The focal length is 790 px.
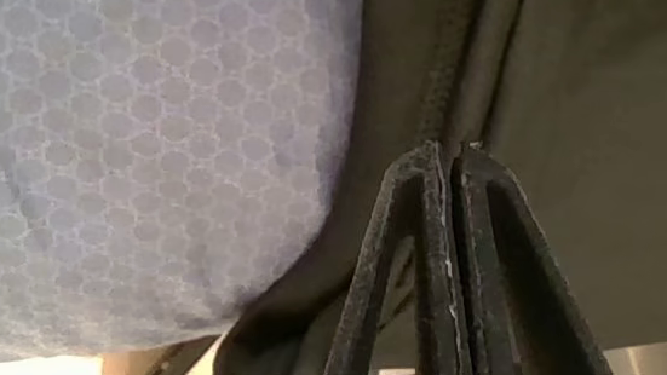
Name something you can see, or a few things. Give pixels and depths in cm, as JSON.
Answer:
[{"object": "black cloth", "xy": [631, 154], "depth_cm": 21.2}]

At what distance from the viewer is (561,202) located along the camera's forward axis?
21.3 cm

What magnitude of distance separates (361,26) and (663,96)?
8.7 centimetres

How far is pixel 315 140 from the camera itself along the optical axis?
19.6 centimetres

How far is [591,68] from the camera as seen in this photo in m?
0.20

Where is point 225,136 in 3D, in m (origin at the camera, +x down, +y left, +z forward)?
(-0.012, 0.025, 0.190)

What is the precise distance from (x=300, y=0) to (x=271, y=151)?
0.04m

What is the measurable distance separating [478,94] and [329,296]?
0.07 metres

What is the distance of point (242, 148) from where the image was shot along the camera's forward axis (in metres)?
0.19

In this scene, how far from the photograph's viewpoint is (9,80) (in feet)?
0.57

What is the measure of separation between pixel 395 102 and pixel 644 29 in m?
0.07

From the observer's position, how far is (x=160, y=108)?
0.603ft

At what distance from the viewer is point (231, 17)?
181mm

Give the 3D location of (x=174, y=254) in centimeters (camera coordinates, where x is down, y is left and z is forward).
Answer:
(1.8, 4.1, 20.7)

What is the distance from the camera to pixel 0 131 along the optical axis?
0.18m
